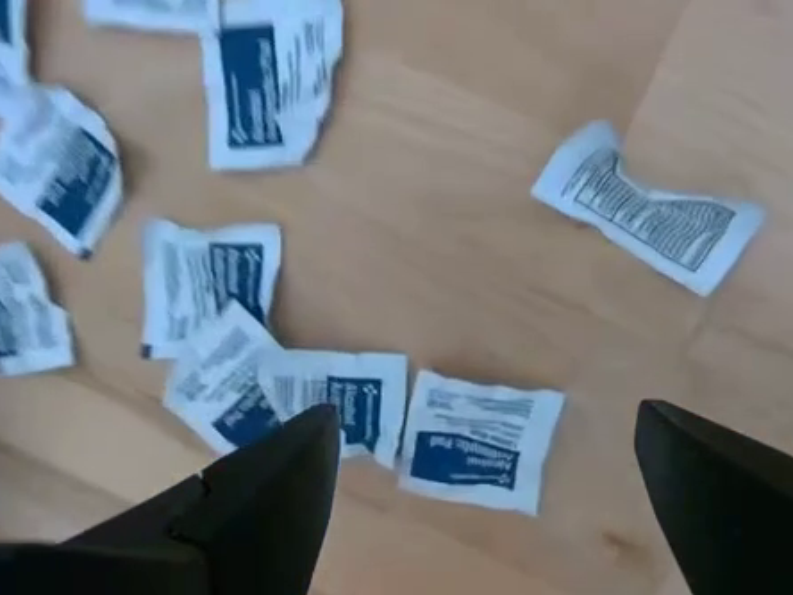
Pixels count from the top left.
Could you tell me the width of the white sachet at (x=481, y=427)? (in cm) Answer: roughly 4.7 cm
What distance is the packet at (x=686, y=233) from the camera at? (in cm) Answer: The camera is 17.1 cm from the packet at (x=686, y=233).
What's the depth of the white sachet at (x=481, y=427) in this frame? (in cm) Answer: The camera is 19.5 cm from the white sachet at (x=481, y=427).
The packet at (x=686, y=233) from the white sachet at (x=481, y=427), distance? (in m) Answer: It comes to 0.088 m.
